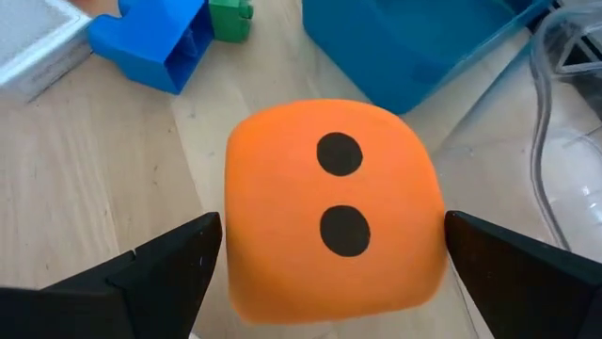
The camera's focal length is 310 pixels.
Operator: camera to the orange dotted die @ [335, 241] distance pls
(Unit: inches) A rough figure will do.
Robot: approx. 4 inches
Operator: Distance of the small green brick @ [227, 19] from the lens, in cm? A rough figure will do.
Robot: approx. 20 centimetres
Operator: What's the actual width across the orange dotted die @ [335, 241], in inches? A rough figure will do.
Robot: approx. 3 inches
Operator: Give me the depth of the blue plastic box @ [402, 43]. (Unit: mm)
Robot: approx. 155 millimetres
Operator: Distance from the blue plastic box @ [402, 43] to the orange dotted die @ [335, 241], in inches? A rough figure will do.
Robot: approx. 4 inches
